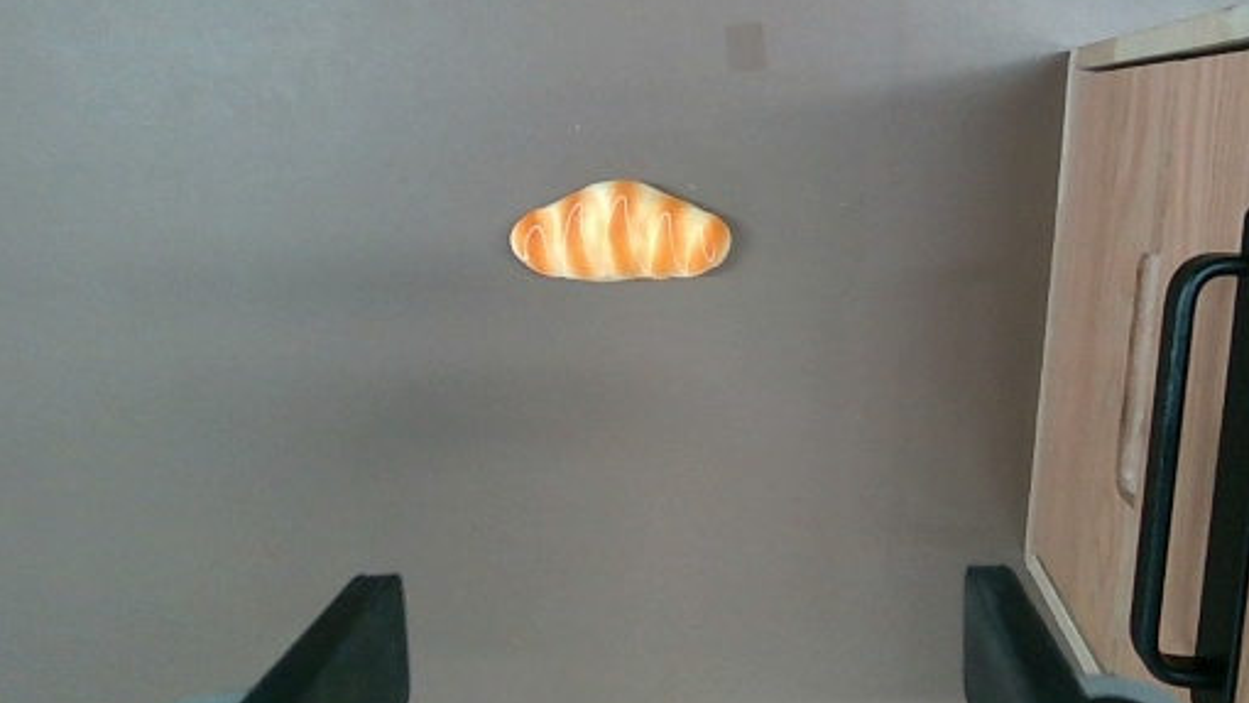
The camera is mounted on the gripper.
distance from camera to the orange-striped croissant-shaped bread toy - 58.3 cm
width of the orange-striped croissant-shaped bread toy - 6.1 cm
length (the orange-striped croissant-shaped bread toy) - 13.5 cm
